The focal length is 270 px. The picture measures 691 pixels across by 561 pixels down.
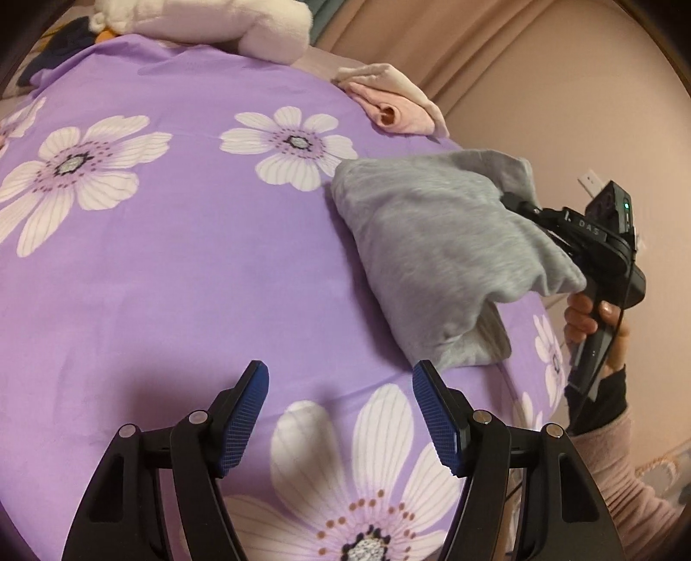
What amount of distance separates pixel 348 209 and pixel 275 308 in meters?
0.130

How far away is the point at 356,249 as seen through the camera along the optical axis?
0.291 metres

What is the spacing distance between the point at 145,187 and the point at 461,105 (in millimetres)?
1721

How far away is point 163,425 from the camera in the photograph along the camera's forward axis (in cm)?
11.5

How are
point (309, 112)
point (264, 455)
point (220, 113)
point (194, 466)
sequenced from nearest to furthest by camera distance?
1. point (194, 466)
2. point (264, 455)
3. point (220, 113)
4. point (309, 112)

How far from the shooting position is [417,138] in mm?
580

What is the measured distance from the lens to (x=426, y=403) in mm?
99

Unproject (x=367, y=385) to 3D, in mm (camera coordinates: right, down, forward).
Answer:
(18, 72, 207)

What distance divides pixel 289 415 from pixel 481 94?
176.3cm

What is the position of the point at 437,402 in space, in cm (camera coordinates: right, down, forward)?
(3.3, 3.8, 8.6)

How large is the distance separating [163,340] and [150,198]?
0.146 m

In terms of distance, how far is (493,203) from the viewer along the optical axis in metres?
0.208

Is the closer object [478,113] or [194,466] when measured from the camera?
[194,466]

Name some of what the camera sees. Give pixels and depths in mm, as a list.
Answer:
- purple flowered bedspread (181, 276): 165 mm
- small grey garment (436, 246): 199 mm

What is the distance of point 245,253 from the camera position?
0.206m

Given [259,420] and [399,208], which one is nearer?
[259,420]

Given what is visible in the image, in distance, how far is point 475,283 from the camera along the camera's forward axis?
0.174 m

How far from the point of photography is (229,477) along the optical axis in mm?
119
